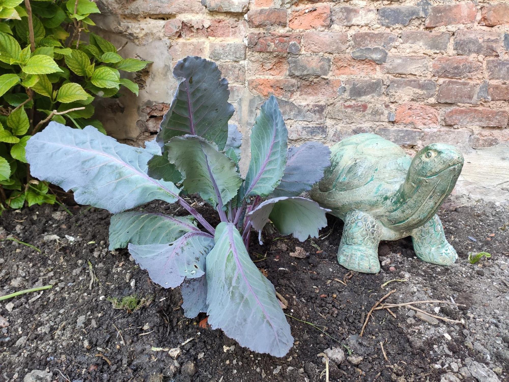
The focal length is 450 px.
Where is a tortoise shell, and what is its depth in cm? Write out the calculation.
Location: (361, 174)
Edge pixels: (317, 201), (402, 149)
Apparent span = √((402 − 317)² + (201 − 149)²) = 100 px
Physical span ≈ 21.1 cm
Distance = focal length × physical span / apparent span = 450 × 21.1 / 100 = 95.0 cm
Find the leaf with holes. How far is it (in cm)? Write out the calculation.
Location: (95, 167)
Edge pixels: (27, 143), (176, 198)
Apparent span = √((176 − 27)² + (198 − 143)²) = 159 px
Physical span ≈ 29.5 cm
Distance = focal length × physical span / apparent span = 450 × 29.5 / 159 = 83.5 cm
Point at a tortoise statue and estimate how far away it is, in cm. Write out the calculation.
Location: (389, 197)
Edge pixels: (312, 188), (439, 205)
Apparent span = √((439 − 312)² + (205 − 188)²) = 128 px
Physical span ≈ 26.7 cm
Distance = focal length × physical span / apparent span = 450 × 26.7 / 128 = 93.9 cm
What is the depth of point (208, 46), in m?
1.16
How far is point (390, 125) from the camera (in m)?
1.18
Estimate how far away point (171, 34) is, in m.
1.16
